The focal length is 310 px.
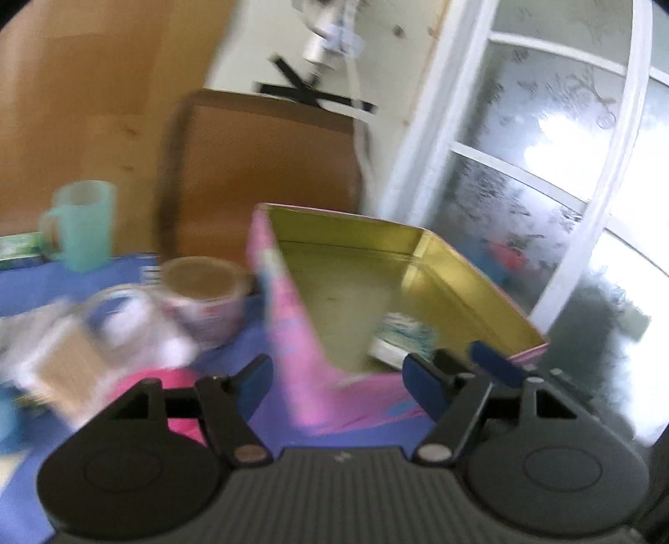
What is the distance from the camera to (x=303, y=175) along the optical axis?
0.479 meters

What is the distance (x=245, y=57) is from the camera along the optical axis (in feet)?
1.125

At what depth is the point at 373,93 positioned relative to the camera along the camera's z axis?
0.493 m

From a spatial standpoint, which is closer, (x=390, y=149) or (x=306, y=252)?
(x=306, y=252)

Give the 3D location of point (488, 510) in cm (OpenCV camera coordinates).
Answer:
(2.6, 3.9, 4.0)

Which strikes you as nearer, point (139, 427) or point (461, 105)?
point (139, 427)

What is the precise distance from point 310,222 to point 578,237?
0.400 meters

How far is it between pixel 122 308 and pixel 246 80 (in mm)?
353

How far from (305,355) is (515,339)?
294 mm

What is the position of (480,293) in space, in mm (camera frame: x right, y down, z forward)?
(200, 9, 423)

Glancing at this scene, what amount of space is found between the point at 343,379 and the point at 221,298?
0.121 meters

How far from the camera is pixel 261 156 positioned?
42.1 cm

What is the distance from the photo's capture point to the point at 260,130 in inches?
15.75

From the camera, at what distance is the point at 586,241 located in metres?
0.343

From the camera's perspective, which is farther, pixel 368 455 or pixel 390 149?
pixel 390 149

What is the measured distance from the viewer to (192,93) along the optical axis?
33.0cm

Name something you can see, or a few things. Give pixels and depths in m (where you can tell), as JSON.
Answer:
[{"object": "glass jar", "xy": [130, 322]}, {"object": "pink tin box", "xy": [293, 335], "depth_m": 0.226}, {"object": "patterned mug", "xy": [205, 301], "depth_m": 0.230}, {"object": "teal mug", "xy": [84, 226], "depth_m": 0.265}]

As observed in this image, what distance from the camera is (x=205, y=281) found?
0.253 m
